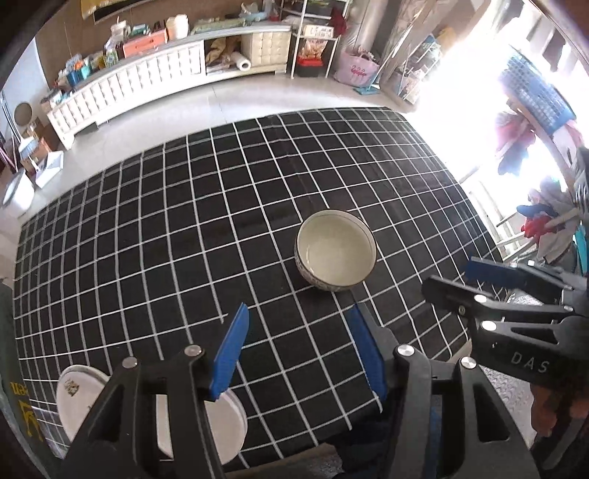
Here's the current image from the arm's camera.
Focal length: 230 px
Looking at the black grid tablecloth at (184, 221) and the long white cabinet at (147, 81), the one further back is the long white cabinet.
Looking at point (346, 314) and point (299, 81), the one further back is point (299, 81).
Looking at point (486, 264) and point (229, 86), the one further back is point (229, 86).
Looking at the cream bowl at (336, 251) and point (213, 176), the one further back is point (213, 176).
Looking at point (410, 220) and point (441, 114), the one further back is point (441, 114).
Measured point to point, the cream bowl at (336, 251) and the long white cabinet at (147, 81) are 152.3 cm apart.
